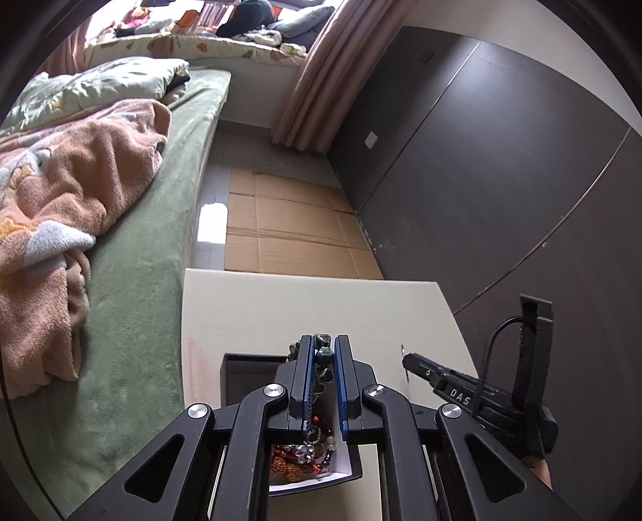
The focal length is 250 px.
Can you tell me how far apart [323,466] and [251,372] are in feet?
0.34

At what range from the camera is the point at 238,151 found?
1.25 metres

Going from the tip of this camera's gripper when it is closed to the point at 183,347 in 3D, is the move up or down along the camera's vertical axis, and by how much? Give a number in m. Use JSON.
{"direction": "down", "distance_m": 0.032}

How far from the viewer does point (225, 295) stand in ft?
0.86

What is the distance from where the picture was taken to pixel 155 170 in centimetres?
29.7

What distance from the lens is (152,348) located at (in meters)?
0.19

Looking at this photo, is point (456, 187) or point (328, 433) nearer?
point (328, 433)

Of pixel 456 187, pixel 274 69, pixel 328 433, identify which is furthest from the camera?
pixel 274 69

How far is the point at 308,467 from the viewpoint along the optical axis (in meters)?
0.17

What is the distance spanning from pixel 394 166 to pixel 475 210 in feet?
1.63

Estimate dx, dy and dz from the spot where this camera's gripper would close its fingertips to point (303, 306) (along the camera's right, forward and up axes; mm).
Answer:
(-23, 168, 1)

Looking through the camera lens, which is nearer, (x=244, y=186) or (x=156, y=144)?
(x=156, y=144)

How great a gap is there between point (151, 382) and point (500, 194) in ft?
2.99

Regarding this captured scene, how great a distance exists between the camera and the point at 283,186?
3.985ft

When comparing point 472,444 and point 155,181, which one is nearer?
point 472,444

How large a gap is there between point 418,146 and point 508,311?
0.76m

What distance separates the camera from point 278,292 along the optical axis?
0.969ft

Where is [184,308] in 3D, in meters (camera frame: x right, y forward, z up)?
(-0.145, 0.228, -0.031)

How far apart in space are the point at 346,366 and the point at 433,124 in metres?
1.10

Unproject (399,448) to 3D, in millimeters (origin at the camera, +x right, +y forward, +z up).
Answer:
(20, 53, -46)

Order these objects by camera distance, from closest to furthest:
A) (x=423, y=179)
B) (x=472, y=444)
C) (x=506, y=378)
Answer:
(x=472, y=444)
(x=506, y=378)
(x=423, y=179)

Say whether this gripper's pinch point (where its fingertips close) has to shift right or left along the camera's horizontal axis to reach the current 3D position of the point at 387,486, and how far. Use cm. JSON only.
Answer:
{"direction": "right", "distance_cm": 1.6}

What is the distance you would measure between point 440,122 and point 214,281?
1.03m

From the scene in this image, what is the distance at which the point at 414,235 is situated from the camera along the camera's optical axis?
940 mm

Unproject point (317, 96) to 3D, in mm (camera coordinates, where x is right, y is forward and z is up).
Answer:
(-34, 1161, 1069)

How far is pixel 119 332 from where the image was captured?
0.584 ft

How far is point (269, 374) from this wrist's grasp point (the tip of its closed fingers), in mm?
95
